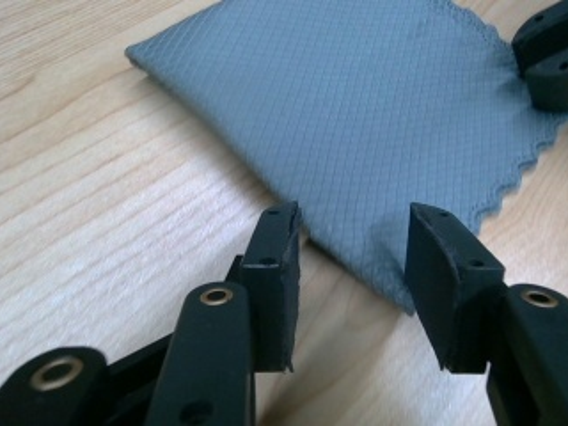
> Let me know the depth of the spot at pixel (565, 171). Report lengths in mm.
133 mm
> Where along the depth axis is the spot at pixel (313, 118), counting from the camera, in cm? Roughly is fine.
12 cm
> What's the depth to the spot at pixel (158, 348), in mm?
68 mm
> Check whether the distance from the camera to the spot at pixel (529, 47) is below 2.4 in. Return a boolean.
false
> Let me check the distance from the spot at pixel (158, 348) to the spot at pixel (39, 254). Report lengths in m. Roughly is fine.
0.06 m
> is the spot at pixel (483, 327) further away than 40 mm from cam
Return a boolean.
true
